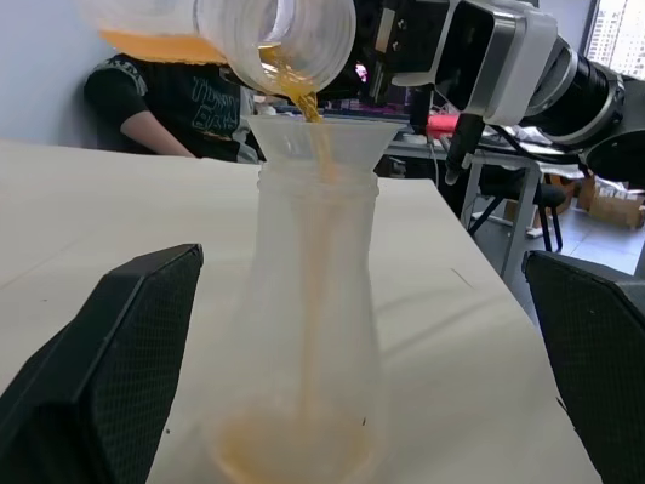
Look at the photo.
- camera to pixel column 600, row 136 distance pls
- 0.325 m
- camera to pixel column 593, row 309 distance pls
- 0.076 m
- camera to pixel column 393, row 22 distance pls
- 0.188 m
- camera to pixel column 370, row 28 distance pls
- 0.197 m
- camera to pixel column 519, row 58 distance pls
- 0.207 m
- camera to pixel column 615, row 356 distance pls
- 0.070 m
